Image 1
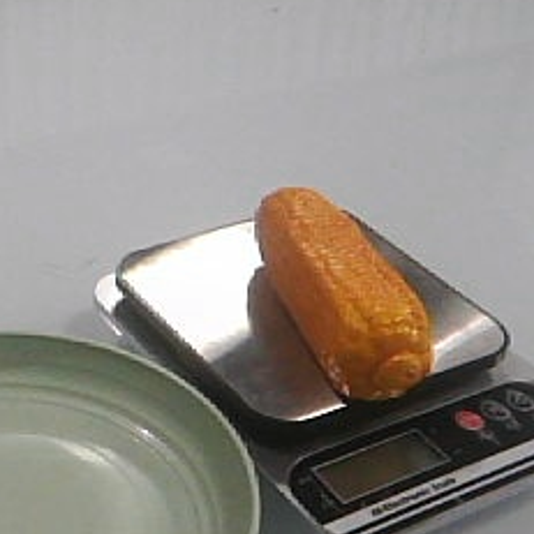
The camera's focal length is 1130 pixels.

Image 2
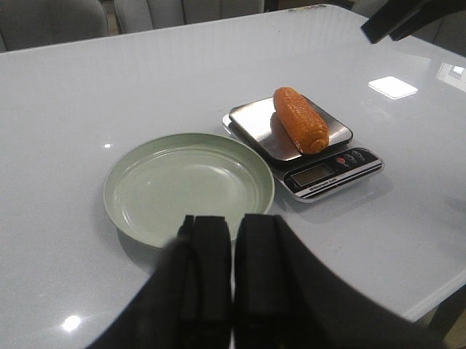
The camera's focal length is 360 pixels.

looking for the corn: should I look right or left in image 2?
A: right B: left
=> A
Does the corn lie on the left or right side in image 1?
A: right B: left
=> A
